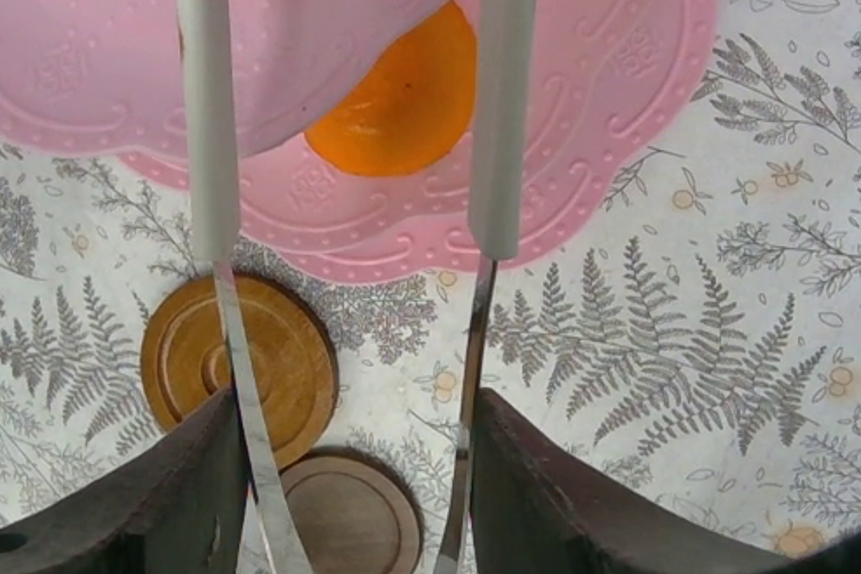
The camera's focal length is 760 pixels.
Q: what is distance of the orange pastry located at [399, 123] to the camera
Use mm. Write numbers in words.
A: Two hundred thirty-four millimetres.
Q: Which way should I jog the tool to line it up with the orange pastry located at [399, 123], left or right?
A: Right.
